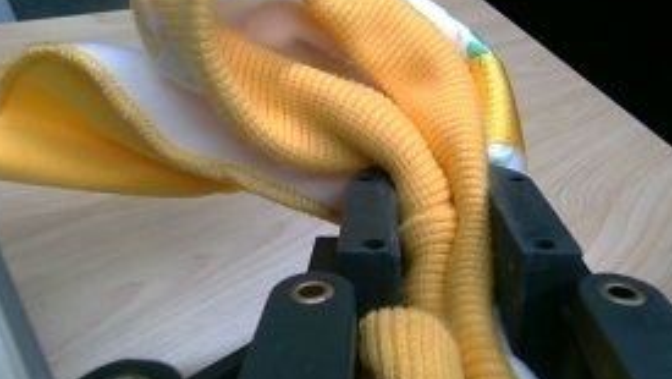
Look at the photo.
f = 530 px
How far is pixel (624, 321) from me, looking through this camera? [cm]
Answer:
Around 6.2 centimetres.
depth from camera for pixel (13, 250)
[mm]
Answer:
Approximately 274 millimetres.
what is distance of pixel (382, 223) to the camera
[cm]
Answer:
Estimated at 8.5 centimetres.
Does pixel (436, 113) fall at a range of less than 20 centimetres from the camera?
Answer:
yes
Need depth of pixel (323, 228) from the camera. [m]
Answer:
It's about 0.321 metres away.
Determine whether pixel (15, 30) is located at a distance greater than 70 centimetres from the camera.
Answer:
no
